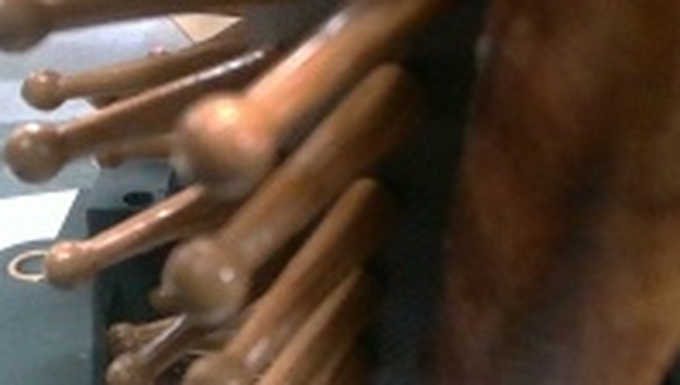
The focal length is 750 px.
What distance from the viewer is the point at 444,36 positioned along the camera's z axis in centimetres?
5.8

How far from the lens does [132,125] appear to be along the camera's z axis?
0.065 m

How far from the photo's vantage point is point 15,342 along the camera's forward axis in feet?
0.217

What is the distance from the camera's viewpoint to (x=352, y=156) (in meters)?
0.059

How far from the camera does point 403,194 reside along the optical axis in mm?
68

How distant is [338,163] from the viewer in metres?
0.058
